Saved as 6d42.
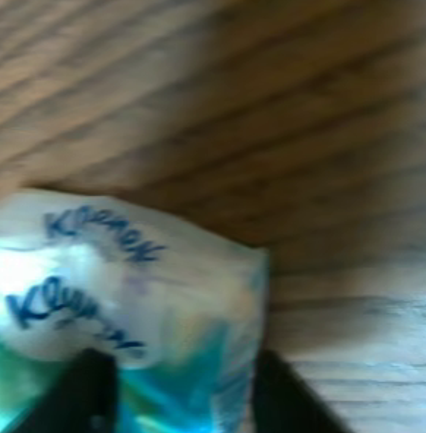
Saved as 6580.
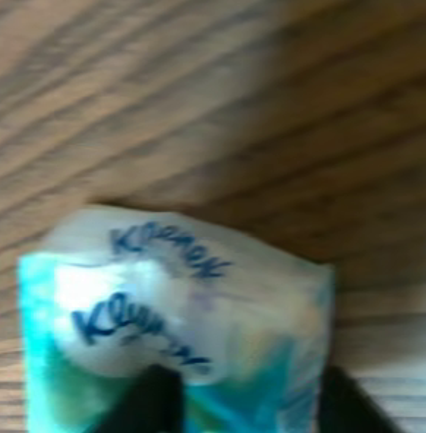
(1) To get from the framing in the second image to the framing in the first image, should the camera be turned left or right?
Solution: right
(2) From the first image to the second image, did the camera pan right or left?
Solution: left
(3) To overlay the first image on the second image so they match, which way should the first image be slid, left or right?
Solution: right
